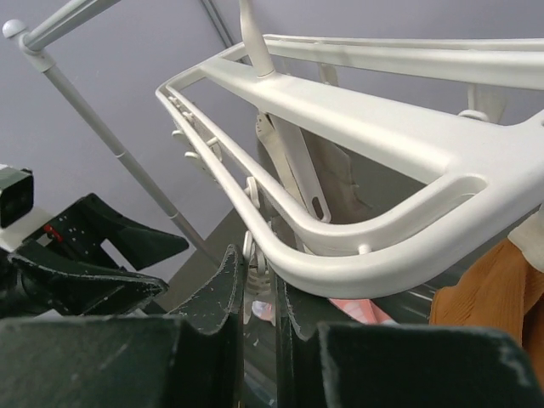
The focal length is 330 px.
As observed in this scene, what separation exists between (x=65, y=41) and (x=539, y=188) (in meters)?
0.926

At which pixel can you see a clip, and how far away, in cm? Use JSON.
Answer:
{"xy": [259, 263], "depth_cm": 12.0}

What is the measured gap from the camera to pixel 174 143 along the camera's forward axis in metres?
0.968

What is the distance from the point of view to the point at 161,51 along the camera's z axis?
0.894 metres

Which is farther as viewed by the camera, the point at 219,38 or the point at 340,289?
the point at 219,38

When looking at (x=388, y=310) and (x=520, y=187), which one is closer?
(x=520, y=187)

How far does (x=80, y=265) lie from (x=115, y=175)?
25.75 inches

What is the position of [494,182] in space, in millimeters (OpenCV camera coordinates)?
(60, -7, 89)

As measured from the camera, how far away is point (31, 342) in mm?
32

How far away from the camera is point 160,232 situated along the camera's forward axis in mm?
342

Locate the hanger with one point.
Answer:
[366, 127]

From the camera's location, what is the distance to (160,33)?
0.883m

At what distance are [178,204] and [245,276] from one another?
94.2 cm

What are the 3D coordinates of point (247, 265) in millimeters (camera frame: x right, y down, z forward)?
(-9, 21, 119)

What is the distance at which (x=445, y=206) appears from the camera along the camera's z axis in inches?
3.73

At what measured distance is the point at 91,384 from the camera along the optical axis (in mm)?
30

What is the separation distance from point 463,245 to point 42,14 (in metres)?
0.932

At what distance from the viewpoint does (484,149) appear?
0.102 meters
